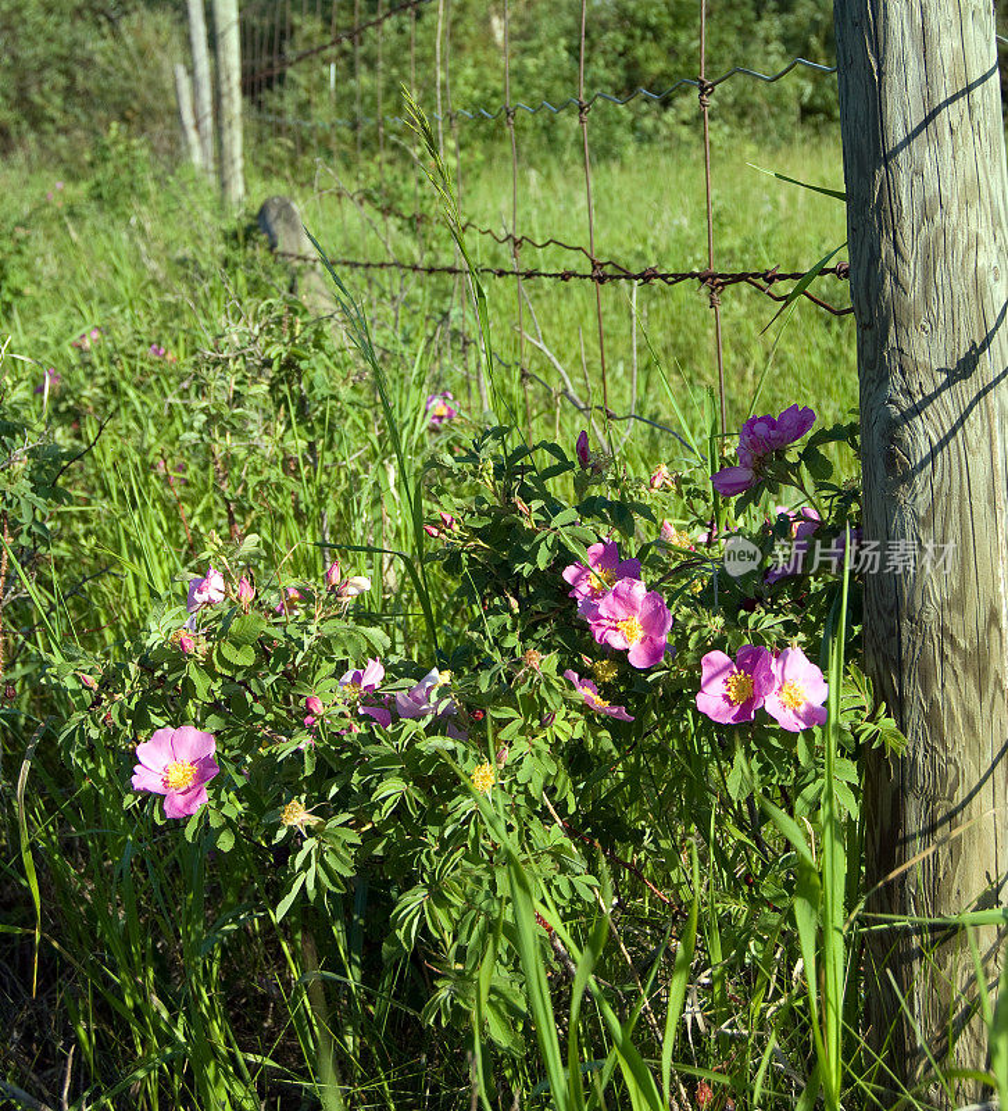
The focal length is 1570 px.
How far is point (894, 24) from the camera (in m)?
0.92
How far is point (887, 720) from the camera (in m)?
0.98
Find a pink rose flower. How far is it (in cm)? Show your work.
Position in the image: (761, 447)
Edge pixels: (717, 490), (810, 408)
Span in the image = √((810 - 717)² + (490 - 408)²) = 124 px
Physical span ≈ 8.1 cm
Distance = focal length × physical span / span in the image = 1570 × 8.1 / 124 = 102.6 cm
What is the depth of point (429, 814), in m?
0.99
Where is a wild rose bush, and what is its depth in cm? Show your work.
Position in the image: (494, 693)
Edge pixels: (92, 783), (835, 603)
Span in the image = √((835 - 92)² + (783 - 603)²) = 764 px
Physical span ≈ 51.2 cm
Distance = focal length × physical span / span in the image = 1570 × 51.2 / 764 = 105.2 cm
